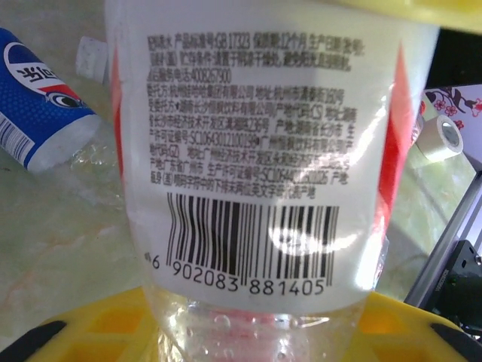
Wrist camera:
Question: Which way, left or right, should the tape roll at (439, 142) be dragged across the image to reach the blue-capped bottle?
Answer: Left

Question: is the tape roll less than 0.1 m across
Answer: Yes

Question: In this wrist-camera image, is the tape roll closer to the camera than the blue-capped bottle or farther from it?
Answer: Farther

